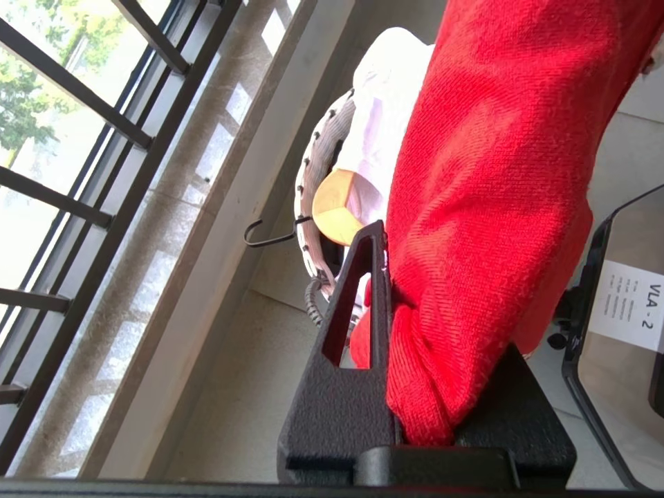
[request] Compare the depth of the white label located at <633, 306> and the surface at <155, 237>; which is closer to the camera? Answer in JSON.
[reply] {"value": "white label located at <633, 306>"}
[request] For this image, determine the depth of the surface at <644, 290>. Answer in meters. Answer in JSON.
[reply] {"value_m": 0.597}
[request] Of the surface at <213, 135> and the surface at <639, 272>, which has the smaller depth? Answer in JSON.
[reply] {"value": "surface at <639, 272>"}
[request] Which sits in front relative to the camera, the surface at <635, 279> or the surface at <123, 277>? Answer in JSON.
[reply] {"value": "surface at <635, 279>"}
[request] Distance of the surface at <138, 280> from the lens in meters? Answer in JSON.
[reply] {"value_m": 0.734}
